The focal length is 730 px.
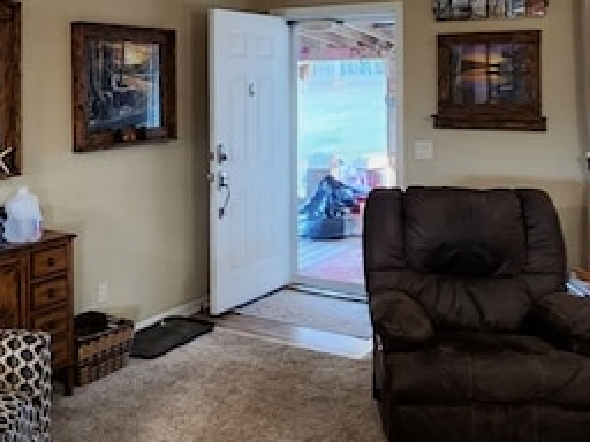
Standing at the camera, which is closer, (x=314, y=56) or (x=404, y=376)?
(x=404, y=376)

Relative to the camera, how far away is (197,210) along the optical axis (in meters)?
5.29

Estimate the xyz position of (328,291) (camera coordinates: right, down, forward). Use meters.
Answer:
(0.23, 0.51, 5.92)

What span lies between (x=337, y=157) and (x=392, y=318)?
5.29 m

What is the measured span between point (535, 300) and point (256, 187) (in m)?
2.27

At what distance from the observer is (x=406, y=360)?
3.27 meters

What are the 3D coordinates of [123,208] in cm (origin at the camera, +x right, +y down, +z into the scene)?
(-110, -9, 458)

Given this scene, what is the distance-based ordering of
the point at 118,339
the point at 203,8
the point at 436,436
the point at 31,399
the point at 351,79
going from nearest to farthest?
the point at 31,399 → the point at 436,436 → the point at 118,339 → the point at 203,8 → the point at 351,79

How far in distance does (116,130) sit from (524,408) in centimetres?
266

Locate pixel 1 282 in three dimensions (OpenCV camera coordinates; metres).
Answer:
(-1.38, 0.28, 3.36)

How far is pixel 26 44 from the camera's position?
3.75 meters

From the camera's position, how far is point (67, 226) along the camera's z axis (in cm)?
418

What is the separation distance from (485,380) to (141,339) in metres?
2.23

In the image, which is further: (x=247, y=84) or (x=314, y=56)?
(x=314, y=56)

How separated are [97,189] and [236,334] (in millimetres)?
1303

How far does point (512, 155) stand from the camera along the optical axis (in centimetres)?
501

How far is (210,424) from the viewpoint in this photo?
361 centimetres

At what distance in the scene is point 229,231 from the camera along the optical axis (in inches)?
203

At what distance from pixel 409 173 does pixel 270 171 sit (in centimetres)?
101

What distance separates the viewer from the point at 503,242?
152 inches

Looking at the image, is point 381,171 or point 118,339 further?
point 381,171

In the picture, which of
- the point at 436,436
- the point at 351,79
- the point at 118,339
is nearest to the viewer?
the point at 436,436

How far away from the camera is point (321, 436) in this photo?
3555 millimetres
